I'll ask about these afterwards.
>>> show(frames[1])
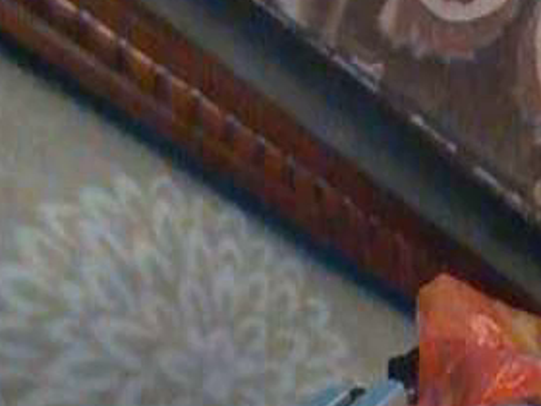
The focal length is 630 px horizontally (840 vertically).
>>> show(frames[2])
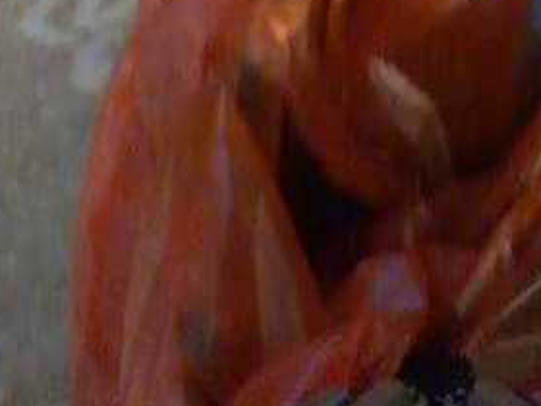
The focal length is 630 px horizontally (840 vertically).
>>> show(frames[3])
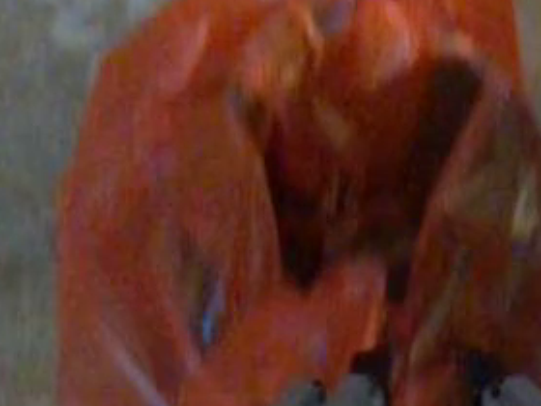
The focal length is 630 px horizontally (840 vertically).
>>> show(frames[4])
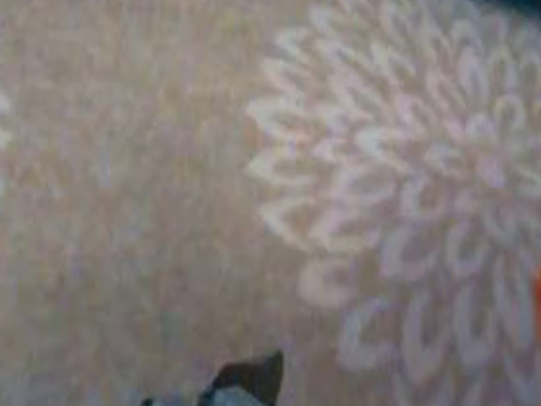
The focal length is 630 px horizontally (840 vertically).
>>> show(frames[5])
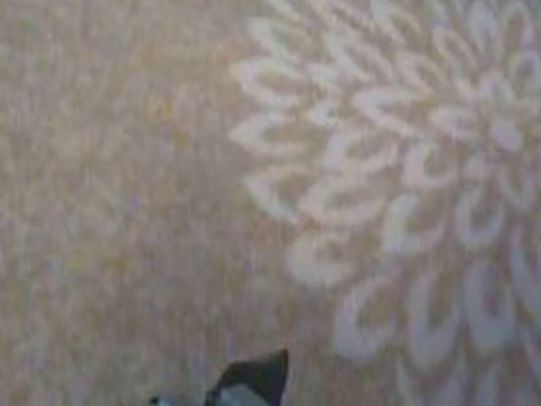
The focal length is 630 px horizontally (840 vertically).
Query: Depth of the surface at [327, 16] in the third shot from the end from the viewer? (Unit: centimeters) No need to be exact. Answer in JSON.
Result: {"estimate_cm": 33}
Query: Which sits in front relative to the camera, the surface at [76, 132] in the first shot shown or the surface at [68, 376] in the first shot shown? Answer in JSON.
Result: {"estimate": "surface at [68, 376] in the first shot shown"}
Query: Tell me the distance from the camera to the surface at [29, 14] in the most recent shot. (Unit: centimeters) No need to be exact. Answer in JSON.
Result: {"estimate_cm": 48}
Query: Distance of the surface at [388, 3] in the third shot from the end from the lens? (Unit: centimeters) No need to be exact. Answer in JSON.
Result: {"estimate_cm": 33}
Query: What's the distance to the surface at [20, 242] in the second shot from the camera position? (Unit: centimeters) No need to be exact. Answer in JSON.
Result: {"estimate_cm": 47}
